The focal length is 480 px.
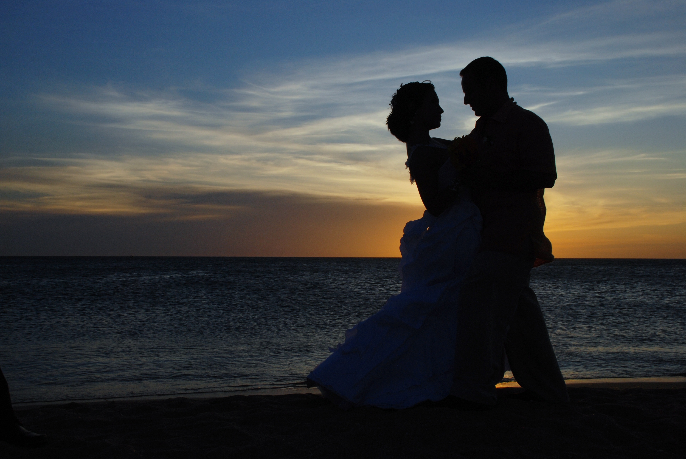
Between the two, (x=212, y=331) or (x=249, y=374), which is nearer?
(x=249, y=374)

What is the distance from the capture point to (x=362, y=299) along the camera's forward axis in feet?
60.9

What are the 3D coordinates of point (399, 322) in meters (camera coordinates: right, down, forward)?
(0.37, 0.60, 3.08)

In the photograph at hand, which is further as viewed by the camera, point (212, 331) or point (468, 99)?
point (212, 331)

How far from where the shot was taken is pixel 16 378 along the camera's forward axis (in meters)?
5.65

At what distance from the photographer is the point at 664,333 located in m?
9.69

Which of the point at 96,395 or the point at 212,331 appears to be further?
the point at 212,331

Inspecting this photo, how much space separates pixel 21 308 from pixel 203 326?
25.3 feet

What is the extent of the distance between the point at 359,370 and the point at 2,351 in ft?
23.3

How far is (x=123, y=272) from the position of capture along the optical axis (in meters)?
43.3

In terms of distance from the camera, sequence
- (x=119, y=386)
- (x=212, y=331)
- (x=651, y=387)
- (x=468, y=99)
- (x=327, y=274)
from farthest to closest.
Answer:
1. (x=327, y=274)
2. (x=212, y=331)
3. (x=119, y=386)
4. (x=651, y=387)
5. (x=468, y=99)

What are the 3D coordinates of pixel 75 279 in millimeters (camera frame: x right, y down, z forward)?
(-18201, 3392, 32375)

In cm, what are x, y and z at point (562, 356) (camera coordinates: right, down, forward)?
(323, 186, 699)

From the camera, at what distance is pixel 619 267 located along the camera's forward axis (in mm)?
69750

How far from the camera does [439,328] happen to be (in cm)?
309

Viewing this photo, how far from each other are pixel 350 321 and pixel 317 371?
334 inches

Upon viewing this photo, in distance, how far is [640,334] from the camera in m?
9.53

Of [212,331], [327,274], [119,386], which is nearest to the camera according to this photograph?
[119,386]

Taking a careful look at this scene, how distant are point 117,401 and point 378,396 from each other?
2230 millimetres

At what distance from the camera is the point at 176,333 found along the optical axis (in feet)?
31.8

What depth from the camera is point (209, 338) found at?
8.91 m

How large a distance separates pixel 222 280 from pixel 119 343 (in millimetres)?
24651

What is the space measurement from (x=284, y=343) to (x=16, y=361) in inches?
154
